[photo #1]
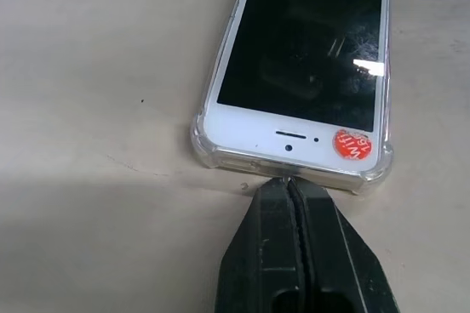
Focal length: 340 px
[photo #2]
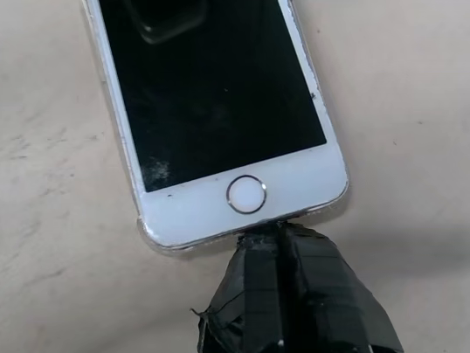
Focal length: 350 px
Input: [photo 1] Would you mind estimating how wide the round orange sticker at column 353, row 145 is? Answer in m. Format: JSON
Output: {"answer_m": 0.012}
